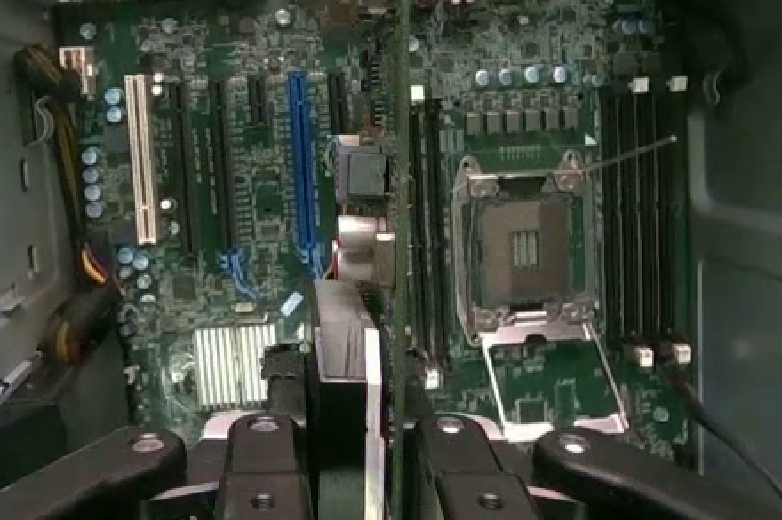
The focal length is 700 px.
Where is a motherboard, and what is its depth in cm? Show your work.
Location: (239, 119)
Edge pixels: (86, 202), (685, 192)
Size in the image = sqrt((685 - 86)**2 + (202 - 192)**2) = 599 px
Physical size ~ 31.9 cm
Distance from the camera = focal length * physical size / size in the image = 700 * 31.9 / 599 = 37.3 cm
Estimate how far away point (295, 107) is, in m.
0.357
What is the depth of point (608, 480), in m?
0.093
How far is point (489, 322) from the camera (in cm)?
37.2
